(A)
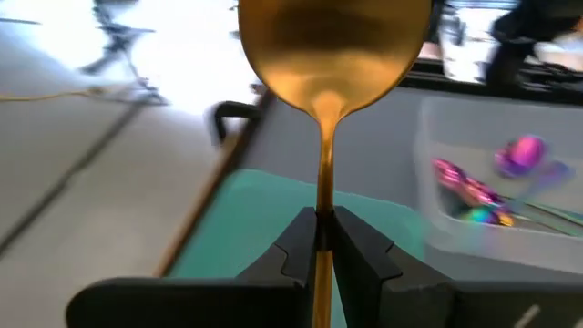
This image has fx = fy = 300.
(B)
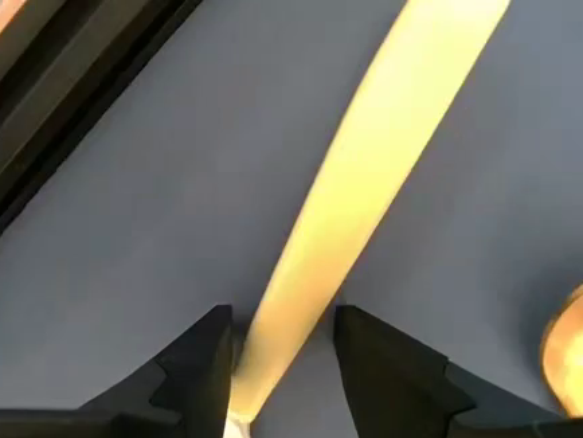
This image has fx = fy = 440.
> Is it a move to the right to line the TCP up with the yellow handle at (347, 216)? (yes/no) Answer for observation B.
Yes.
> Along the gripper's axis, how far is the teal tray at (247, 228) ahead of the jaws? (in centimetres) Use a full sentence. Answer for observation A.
In the gripper's forward direction, the gap from the tips to the teal tray at (247, 228) measures 17.8 cm.
